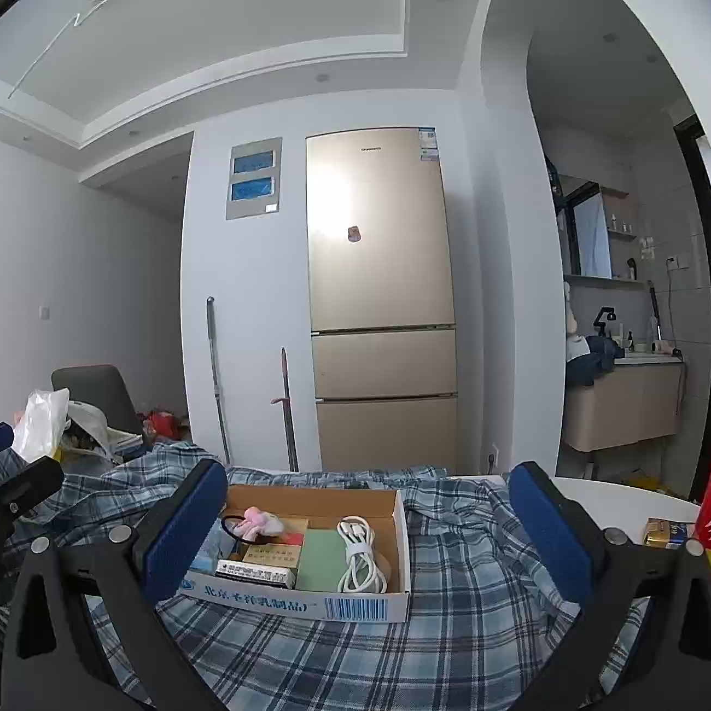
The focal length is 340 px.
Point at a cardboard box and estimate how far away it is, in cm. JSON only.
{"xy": [325, 507], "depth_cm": 39.2}
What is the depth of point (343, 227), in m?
1.153
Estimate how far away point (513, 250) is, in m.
1.184
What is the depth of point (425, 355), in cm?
118.0
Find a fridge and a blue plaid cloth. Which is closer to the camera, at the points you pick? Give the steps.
Fridge: pixel (380, 267), depth ≈ 115.9 cm
Blue plaid cloth: pixel (489, 616), depth ≈ 20.7 cm
Depths: 20.7 < 115.9
Closer to the camera: blue plaid cloth
